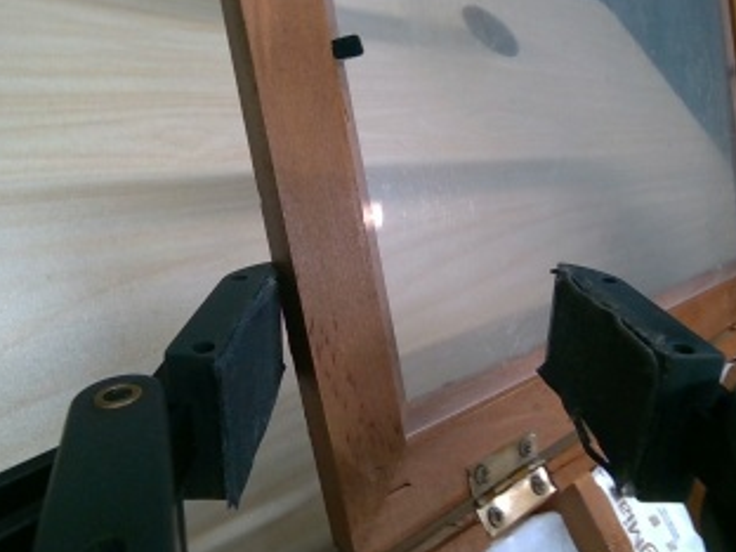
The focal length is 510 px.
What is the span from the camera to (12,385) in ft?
0.410

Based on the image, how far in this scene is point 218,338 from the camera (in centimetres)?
7.2

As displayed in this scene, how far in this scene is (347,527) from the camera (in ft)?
0.283

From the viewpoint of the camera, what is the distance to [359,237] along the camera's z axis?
0.094m

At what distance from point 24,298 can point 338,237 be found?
97mm

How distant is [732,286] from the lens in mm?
220

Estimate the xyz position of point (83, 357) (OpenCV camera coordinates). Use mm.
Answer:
(-75, 21, 135)

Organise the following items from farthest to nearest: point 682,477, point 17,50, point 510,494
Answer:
point 17,50 → point 510,494 → point 682,477

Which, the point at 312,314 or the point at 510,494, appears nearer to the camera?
the point at 312,314

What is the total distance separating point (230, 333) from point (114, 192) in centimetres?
11.5

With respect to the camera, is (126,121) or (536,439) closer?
(536,439)

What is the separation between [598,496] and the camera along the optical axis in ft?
0.418

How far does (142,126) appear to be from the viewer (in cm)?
18.0

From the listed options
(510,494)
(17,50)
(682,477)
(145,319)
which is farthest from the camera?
(17,50)

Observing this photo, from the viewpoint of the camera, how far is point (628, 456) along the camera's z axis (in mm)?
72

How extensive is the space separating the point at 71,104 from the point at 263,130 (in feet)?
0.397

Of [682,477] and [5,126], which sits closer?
[682,477]

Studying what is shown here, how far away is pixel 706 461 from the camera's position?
0.065 m

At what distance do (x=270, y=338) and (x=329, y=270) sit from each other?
1.5 cm

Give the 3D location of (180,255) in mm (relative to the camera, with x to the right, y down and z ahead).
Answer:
(-59, -6, 163)

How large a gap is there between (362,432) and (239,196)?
0.389ft

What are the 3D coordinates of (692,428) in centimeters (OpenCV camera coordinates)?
(4.3, 2.0, 6.7)

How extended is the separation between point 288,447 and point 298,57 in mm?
107
